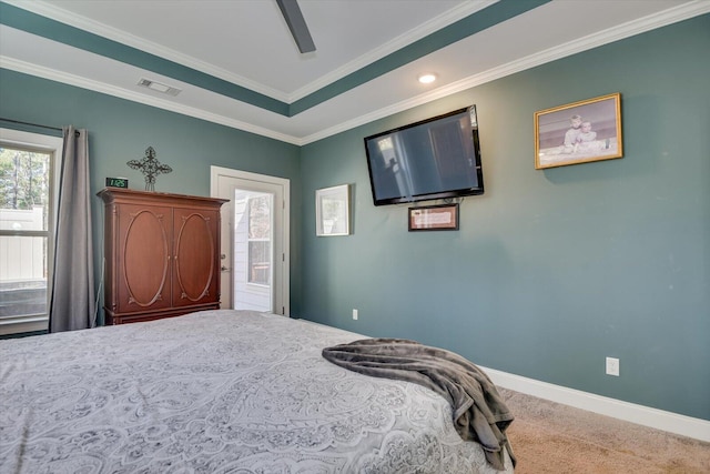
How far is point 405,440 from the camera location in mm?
913

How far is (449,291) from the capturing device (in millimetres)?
3117

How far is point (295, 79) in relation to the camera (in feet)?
11.3

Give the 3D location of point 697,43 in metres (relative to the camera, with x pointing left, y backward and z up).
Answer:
(-2.10, -2.05, 1.19)

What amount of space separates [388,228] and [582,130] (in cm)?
190

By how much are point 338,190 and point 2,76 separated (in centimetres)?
304

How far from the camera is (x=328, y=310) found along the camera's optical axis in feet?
14.0

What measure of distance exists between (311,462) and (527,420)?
2.08 meters

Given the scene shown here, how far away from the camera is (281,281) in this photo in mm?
4426

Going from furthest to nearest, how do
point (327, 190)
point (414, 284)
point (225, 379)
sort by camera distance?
point (327, 190), point (414, 284), point (225, 379)

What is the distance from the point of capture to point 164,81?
3.01m

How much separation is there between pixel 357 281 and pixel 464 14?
8.94 feet

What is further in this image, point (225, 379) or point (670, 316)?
point (670, 316)

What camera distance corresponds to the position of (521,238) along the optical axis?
2.71 meters

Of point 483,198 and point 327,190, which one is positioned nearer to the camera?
point 483,198

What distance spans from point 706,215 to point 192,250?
3.81 m

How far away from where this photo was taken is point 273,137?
4.38 m

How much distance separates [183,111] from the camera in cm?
355

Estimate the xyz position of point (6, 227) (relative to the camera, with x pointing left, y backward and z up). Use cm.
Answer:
(279, -267, 8)

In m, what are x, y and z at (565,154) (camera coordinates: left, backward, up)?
(-1.55, -2.46, 0.60)

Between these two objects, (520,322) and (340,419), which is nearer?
(340,419)

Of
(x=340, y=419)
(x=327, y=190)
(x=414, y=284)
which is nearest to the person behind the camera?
(x=340, y=419)

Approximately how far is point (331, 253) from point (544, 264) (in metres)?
2.43
